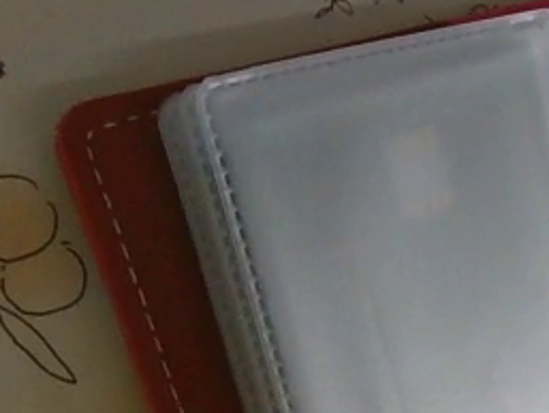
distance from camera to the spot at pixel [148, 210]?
4.0 inches from the camera.
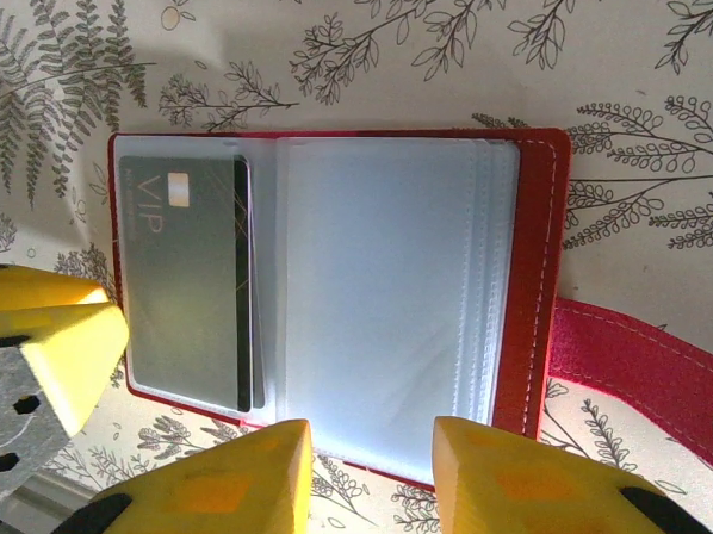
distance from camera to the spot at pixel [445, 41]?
4.8 inches from the camera.
